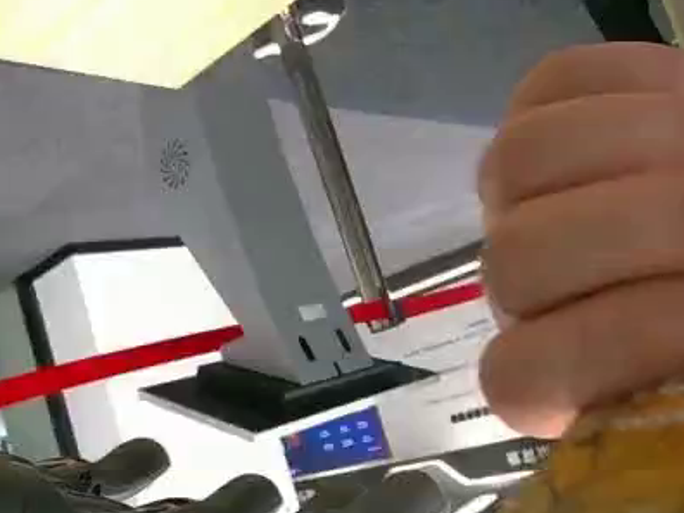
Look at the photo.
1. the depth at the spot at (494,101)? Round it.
Maybe 357cm.
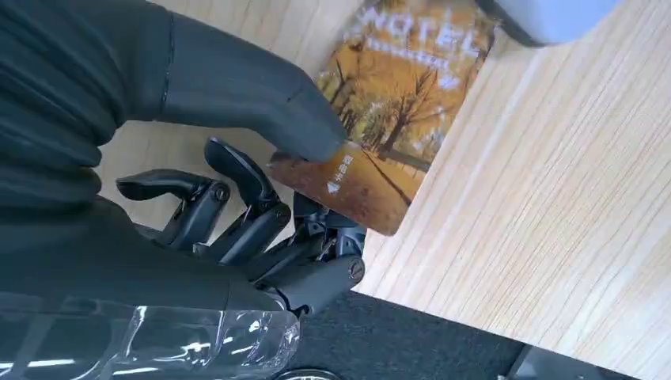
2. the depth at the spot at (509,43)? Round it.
Maybe 12cm.
